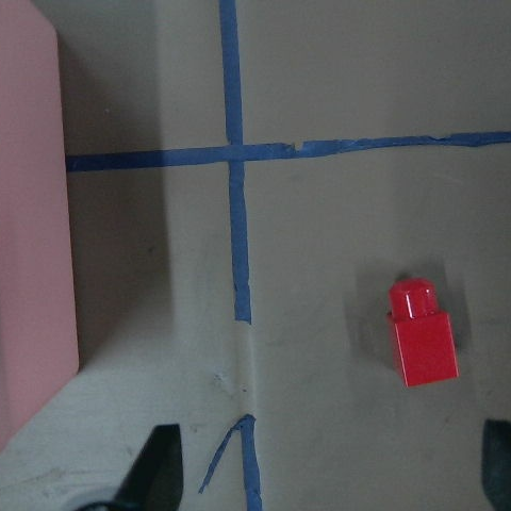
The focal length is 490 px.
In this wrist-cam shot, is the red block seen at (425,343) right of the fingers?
Yes.

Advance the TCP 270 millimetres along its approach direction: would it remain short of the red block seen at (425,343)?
No.

